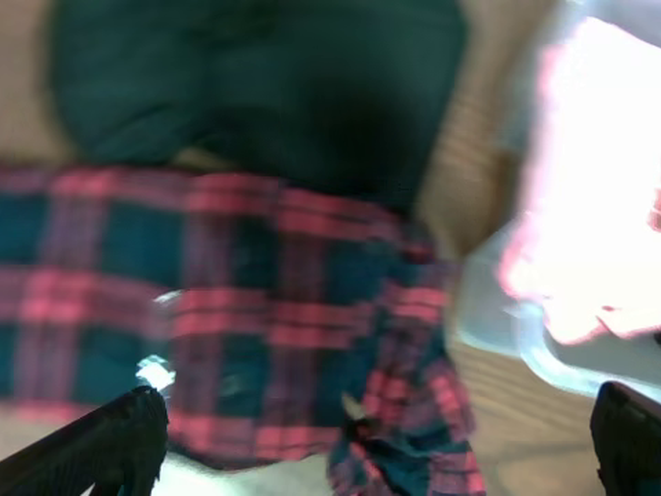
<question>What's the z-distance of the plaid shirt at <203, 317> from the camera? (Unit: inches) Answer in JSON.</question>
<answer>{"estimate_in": 10.7}</answer>
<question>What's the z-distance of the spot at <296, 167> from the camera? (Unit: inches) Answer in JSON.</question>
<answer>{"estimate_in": 11.9}</answer>
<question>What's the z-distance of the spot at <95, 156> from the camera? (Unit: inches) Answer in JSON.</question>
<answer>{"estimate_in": 11.9}</answer>
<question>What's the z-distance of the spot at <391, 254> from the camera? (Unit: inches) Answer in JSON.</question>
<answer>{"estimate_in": 11.2}</answer>
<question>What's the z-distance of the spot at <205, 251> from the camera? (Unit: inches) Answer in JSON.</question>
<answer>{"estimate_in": 11.0}</answer>
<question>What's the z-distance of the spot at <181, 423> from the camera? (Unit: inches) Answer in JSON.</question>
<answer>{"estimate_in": 10.3}</answer>
